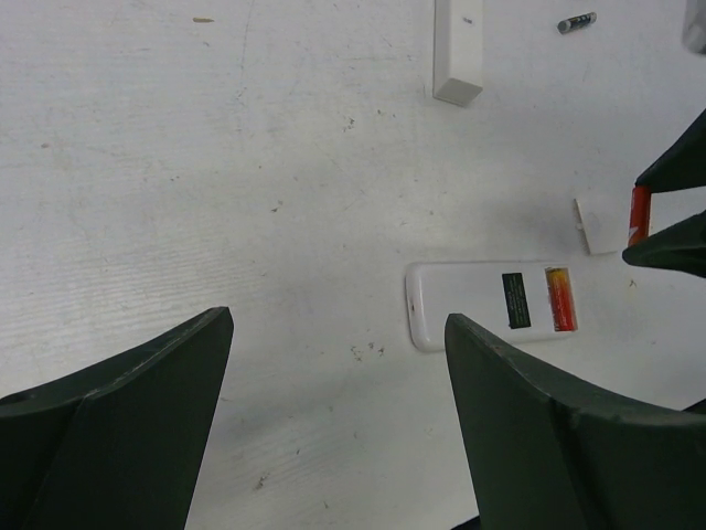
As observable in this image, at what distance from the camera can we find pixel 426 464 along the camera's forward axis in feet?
0.86

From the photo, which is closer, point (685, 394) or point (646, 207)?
point (646, 207)

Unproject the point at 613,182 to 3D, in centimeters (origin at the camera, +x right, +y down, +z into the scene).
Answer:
(22.6, -7.5, 36.8)

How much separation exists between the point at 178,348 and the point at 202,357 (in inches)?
0.71

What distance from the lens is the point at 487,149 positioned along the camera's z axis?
0.33 meters

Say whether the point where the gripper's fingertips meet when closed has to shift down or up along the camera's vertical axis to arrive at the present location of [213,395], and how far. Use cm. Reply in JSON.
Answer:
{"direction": "down", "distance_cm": 2.1}

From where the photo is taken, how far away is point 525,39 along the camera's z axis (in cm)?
36.8

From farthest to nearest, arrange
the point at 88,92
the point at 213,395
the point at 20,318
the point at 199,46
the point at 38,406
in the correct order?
the point at 199,46, the point at 88,92, the point at 20,318, the point at 213,395, the point at 38,406

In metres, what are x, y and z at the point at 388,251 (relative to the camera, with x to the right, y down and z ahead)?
(0.025, -0.012, 0.284)

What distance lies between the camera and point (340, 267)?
0.886ft

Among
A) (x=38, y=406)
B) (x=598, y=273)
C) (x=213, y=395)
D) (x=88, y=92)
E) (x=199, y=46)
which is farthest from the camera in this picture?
(x=598, y=273)

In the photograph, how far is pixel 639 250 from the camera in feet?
0.78

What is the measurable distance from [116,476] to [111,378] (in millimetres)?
18

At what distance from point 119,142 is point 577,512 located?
0.867ft

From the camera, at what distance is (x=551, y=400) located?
0.07m

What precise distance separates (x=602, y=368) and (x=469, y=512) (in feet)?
0.49

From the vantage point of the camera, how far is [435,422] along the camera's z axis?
271 millimetres

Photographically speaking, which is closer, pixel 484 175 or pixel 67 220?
pixel 67 220

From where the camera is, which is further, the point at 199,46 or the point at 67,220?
the point at 199,46

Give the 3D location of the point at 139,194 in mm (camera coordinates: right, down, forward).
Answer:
(-117, -42, 240)

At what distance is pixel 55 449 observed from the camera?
0.06 metres

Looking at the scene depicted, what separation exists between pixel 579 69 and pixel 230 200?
33.4 cm

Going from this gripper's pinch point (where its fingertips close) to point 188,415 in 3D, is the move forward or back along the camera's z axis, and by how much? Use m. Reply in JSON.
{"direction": "back", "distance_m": 0.037}

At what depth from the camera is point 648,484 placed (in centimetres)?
5.1

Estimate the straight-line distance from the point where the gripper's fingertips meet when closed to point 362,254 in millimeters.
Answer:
131

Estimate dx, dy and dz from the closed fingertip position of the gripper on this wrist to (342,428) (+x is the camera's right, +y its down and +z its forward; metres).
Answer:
(0.000, 0.075, 0.101)

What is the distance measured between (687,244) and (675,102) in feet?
1.02
